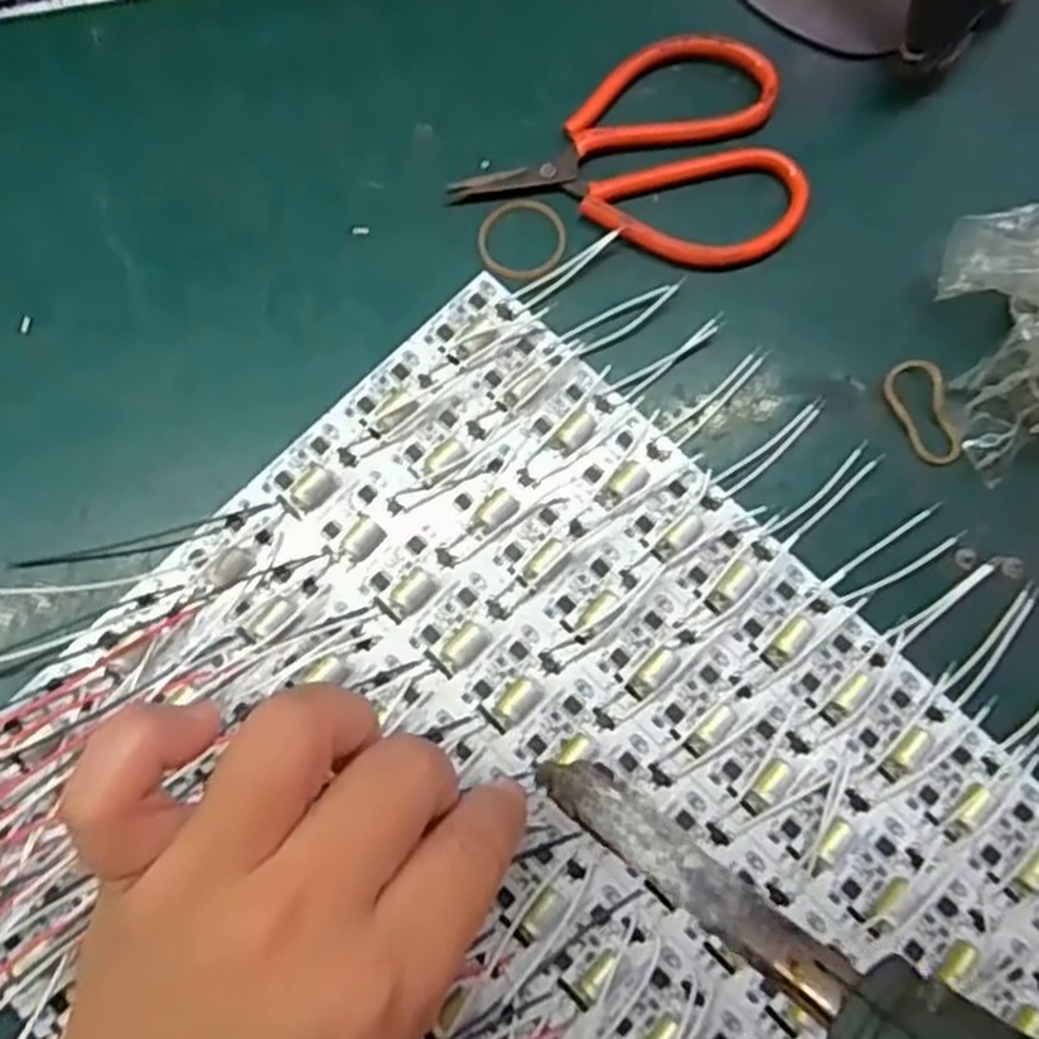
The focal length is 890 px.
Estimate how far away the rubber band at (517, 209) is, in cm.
29.8
